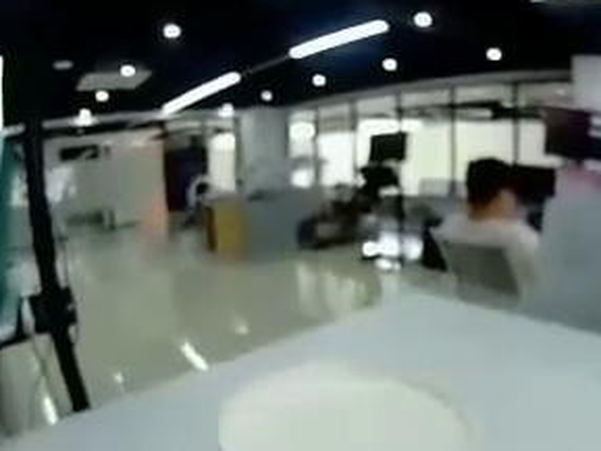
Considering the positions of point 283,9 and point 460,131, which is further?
point 460,131

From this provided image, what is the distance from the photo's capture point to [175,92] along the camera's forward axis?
19.856ft

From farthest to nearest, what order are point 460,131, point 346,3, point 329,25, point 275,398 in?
point 460,131 → point 329,25 → point 346,3 → point 275,398

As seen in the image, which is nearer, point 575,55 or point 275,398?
point 275,398

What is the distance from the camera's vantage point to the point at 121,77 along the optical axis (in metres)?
5.306

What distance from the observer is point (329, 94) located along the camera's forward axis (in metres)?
6.200

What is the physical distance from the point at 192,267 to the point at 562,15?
519.4 cm

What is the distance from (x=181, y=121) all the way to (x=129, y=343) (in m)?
3.791

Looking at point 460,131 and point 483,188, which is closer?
point 483,188

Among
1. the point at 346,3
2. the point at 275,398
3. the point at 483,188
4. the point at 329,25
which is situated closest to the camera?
the point at 275,398

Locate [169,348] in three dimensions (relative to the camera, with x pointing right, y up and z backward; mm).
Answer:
(-987, -876, -3092)

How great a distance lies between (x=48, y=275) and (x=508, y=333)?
2.709ft

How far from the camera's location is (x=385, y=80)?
605.2 centimetres

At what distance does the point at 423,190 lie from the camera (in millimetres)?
5977

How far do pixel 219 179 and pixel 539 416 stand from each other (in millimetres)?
5957

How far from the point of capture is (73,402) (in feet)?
2.151

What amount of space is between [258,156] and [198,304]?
279.8cm

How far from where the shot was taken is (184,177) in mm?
6187

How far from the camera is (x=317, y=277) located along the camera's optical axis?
4.773 metres

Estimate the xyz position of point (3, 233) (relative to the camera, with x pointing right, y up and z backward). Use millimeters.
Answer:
(-437, 12, -545)

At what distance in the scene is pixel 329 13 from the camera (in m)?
4.157

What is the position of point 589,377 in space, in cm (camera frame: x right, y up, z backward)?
(44.8, -21.6, -54.7)

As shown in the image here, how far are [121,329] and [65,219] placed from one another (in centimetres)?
317.1
